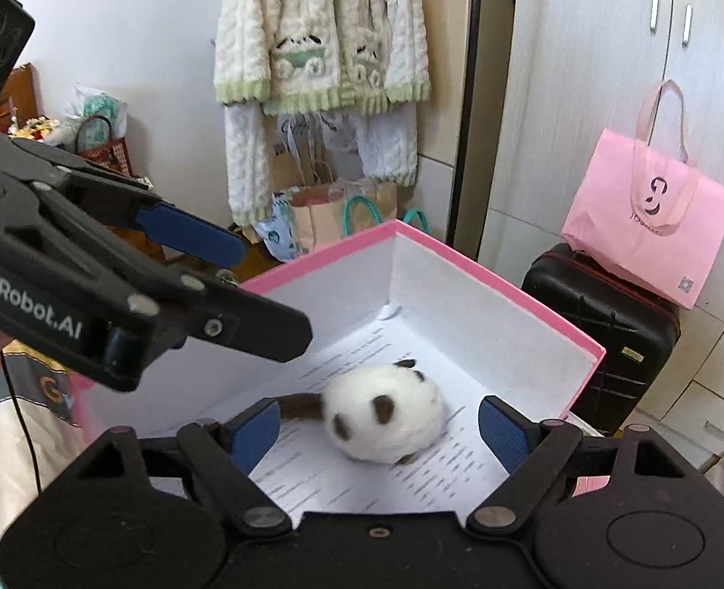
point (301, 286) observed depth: 0.298 m
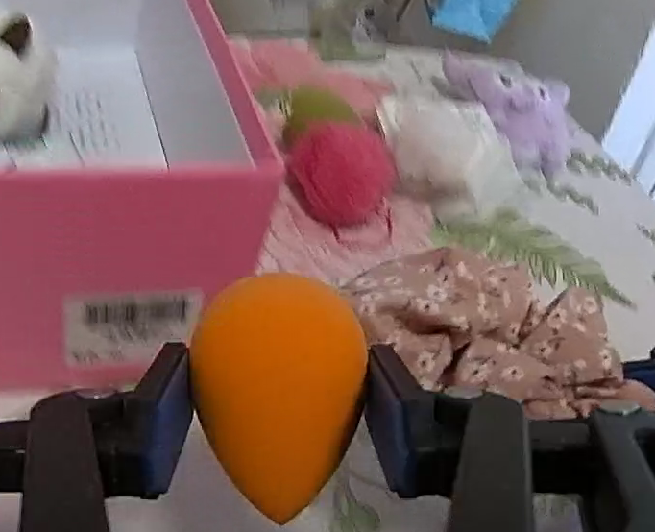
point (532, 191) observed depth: 0.467 m
